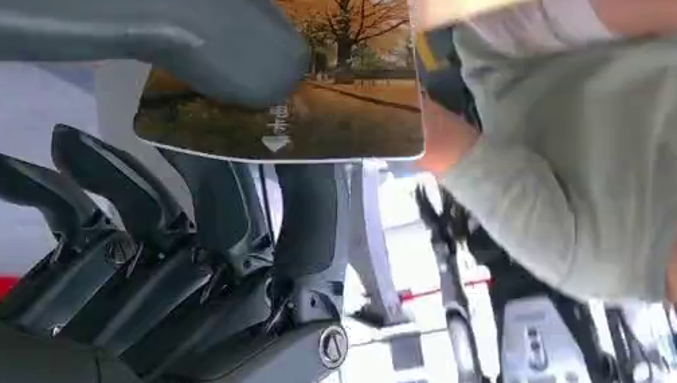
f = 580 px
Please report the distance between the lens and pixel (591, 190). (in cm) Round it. 71
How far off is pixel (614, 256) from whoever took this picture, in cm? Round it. 70
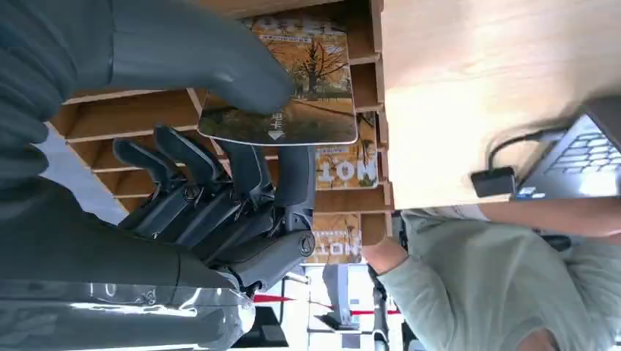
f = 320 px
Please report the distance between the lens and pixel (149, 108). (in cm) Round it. 21
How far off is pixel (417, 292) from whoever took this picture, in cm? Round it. 65
